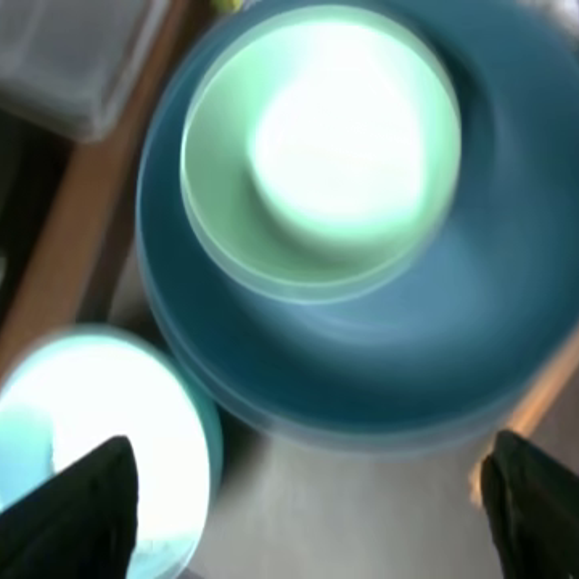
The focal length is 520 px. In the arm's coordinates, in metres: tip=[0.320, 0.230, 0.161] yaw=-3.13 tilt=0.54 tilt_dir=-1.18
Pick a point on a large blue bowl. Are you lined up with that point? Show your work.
Large blue bowl: pixel (394, 367)
Spot straight below the gripper: (377, 383)
Offset right in the picture ≈ 0.008 m
Offset up in the picture ≈ 0.008 m
Picture right, in the arm's axes = (cos(yaw), sin(yaw)) = (cos(-3.13), sin(-3.13)) = (-1.000, -0.012)
Picture up, in the arm's axes = (-sin(yaw), cos(yaw)) = (0.012, -1.000)
Move = offset right × picture right + offset up × picture up = 0.008 × (-1.000, -0.012) + 0.008 × (0.012, -1.000) = (-0.008, -0.008) m
Goal = tip + move = (0.320, 0.230) + (-0.008, -0.008) = (0.312, 0.222) m
Length of the move = √((-0.008)² + (-0.008)²) = 0.011 m
Lined up (within 0.02 m)? 0.011 < 0.02, so yes
